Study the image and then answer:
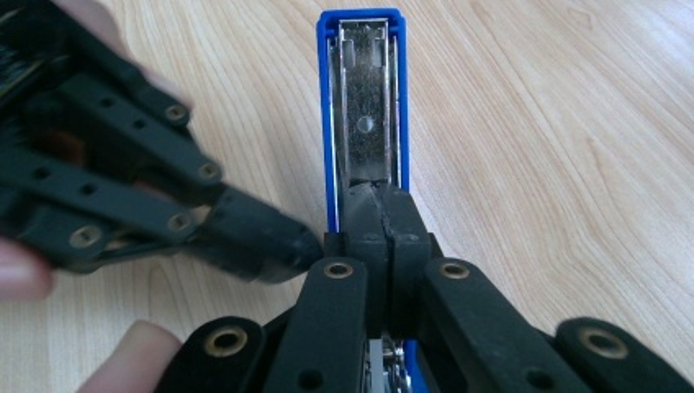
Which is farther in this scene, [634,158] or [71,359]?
[634,158]

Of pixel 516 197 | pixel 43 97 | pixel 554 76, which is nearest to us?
pixel 43 97

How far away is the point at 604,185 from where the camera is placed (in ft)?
0.58

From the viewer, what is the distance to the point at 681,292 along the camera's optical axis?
15.5 centimetres

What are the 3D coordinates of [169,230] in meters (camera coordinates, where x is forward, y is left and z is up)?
(0.098, 0.049, -0.009)

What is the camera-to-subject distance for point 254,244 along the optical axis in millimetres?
109

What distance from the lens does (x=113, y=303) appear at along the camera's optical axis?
0.15 m

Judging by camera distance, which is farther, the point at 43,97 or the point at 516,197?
the point at 516,197

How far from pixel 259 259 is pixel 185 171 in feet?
0.12

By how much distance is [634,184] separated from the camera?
0.580 ft

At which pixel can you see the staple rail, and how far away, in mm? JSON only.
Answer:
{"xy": [365, 105], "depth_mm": 107}

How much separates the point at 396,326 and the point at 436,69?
0.17 m

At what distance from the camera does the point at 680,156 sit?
18.4 cm

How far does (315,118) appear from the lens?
19.3cm

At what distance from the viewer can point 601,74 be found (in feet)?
0.68

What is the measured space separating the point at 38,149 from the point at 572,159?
0.22 metres

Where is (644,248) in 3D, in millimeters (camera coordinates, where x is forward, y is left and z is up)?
(163, -137, -24)

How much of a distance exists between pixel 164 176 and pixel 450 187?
0.13m
